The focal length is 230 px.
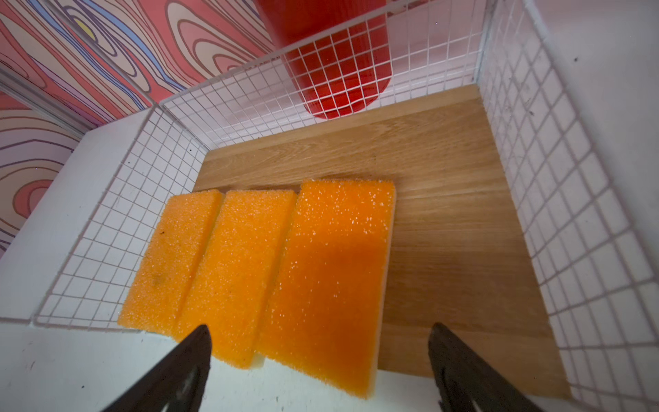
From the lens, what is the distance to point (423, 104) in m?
0.193

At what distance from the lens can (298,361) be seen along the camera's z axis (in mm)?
126

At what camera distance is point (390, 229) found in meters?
0.142

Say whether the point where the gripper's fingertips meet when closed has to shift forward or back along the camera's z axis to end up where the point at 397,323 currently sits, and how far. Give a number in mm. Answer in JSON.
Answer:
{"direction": "forward", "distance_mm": 38}

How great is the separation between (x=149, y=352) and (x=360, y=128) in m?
0.268

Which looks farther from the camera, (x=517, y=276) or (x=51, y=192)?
(x=51, y=192)

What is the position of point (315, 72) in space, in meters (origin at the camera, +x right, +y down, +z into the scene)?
(0.000, -0.107, 0.200)

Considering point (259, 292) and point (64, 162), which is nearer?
point (259, 292)

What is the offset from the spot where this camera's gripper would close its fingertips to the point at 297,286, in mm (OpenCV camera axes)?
(-11, -3, 50)

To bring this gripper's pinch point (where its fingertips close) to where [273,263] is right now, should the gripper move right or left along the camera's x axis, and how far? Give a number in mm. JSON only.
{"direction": "left", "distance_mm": 29}

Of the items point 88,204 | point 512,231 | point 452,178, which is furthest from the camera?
point 88,204

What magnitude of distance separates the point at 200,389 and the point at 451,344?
0.300 feet

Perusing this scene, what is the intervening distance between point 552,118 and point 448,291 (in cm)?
8.9

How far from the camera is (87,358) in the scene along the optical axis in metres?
0.235

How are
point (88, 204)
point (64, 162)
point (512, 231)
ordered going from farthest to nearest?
point (64, 162)
point (88, 204)
point (512, 231)

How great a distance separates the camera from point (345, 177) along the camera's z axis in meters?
0.192

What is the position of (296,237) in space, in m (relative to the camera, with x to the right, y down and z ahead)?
(-0.014, 0.021, 0.160)

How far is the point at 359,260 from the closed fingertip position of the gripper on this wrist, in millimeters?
53

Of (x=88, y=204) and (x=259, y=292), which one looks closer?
(x=259, y=292)

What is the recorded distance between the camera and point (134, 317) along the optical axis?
0.186 metres

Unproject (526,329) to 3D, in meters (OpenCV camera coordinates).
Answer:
(0.101, 0.056, 0.111)

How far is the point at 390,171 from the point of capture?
0.581ft

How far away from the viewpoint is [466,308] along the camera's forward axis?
123 mm

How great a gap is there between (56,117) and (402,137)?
0.792m

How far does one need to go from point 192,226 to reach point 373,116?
0.187 meters

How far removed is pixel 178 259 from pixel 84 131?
65.0 cm

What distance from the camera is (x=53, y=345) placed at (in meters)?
0.266
